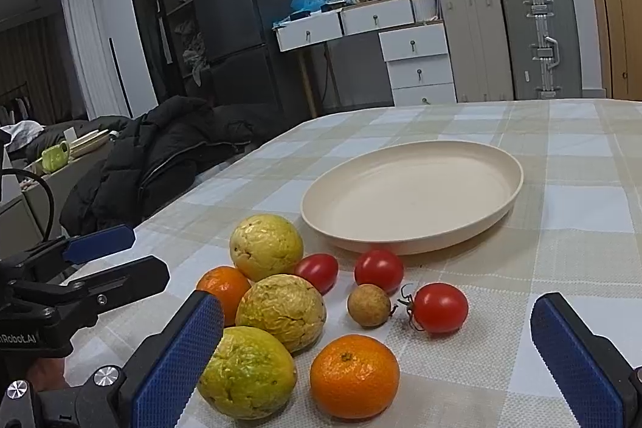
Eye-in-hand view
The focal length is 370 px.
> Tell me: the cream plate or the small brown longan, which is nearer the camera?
small brown longan
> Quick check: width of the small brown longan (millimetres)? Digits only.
27
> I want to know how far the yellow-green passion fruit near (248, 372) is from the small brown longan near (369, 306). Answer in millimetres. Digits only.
86
